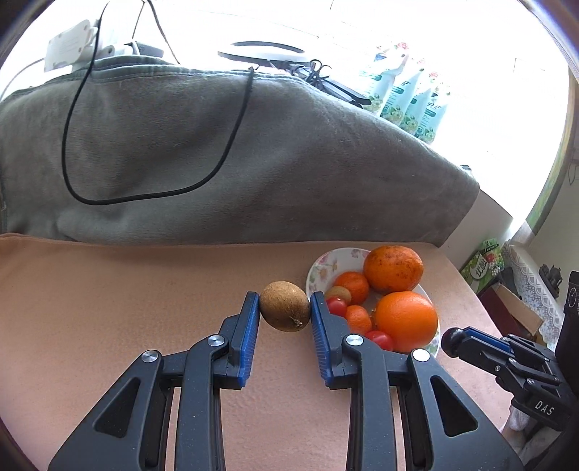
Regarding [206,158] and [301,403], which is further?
[206,158]

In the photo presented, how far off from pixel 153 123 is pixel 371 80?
40.6 cm

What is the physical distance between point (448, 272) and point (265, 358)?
403 millimetres

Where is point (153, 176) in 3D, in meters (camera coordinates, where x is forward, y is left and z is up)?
(0.169, 0.119, 0.058)

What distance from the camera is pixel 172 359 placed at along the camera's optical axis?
6.7 centimetres

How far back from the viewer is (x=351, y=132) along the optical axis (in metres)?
0.196

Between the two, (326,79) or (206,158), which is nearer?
(206,158)

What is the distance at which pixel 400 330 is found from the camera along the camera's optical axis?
17.5 cm

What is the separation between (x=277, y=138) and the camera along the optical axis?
0.184 meters

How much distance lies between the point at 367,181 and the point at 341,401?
0.236 meters

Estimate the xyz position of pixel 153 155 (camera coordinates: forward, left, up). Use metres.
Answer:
(0.157, 0.113, 0.073)

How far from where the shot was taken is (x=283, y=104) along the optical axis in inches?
6.71

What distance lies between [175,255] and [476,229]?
763 mm

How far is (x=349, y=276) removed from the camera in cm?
23.4

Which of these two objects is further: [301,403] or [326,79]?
[326,79]

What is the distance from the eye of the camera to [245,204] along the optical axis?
0.202 meters

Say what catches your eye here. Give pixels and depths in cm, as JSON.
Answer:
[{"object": "brown oval fruit", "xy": [284, 305], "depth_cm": 10.7}]

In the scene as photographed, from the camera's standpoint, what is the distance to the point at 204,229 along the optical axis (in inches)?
8.28
